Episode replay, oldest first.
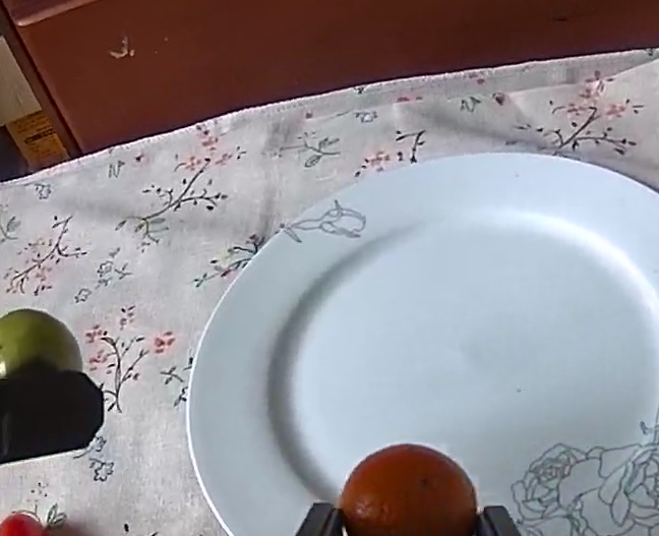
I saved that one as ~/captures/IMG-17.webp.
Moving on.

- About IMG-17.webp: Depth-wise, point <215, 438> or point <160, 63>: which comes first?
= point <215, 438>
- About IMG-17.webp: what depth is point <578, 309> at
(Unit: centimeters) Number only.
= 26.5
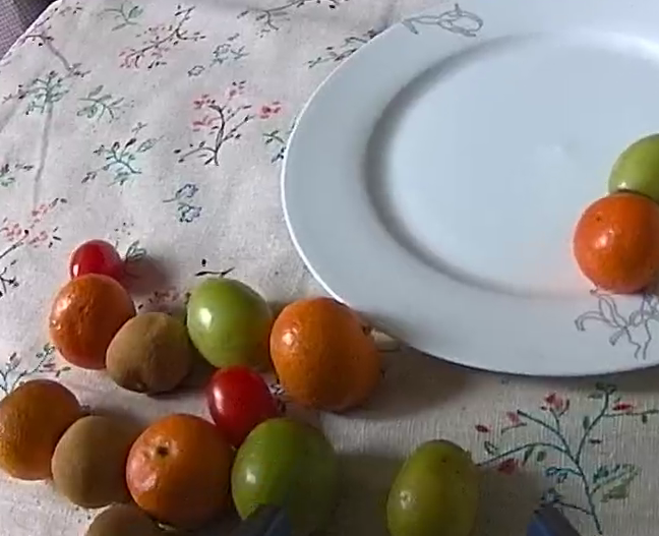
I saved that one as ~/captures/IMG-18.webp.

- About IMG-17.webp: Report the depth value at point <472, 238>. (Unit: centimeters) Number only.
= 30.5
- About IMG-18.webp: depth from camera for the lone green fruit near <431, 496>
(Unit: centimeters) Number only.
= 17.8
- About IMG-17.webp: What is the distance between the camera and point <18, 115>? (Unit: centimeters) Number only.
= 57.6
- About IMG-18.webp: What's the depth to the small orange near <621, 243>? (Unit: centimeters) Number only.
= 20.4
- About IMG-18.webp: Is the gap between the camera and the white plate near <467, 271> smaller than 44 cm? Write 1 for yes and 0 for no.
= 1
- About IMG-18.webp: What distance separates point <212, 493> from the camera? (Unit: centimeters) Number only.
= 20.1
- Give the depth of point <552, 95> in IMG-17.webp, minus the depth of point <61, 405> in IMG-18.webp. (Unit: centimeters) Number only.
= 13.6
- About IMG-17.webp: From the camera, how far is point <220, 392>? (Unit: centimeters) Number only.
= 27.5
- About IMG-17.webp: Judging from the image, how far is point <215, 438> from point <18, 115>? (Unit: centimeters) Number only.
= 42.5
